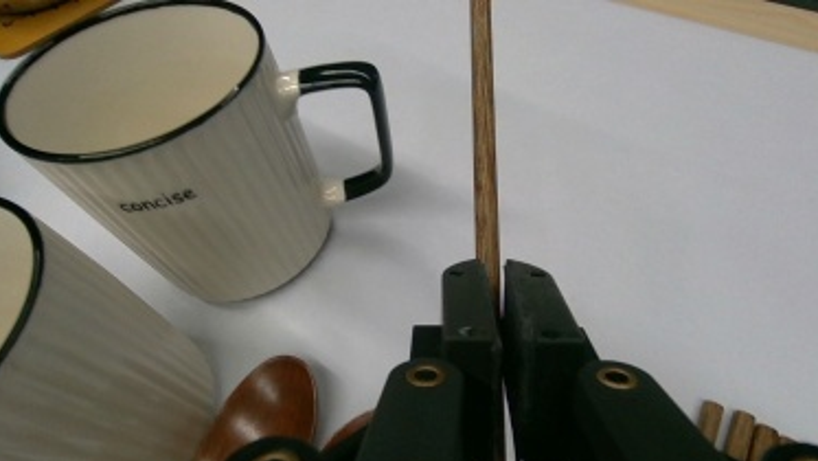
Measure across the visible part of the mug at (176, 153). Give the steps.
True size ≈ 8.6 cm
Edge pixels: (111, 232), (266, 47)
Size in pixels = √((266 - 111)² + (232 - 47)²) = 241 px
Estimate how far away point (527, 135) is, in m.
0.266
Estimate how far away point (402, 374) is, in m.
0.068
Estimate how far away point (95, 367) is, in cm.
13.1
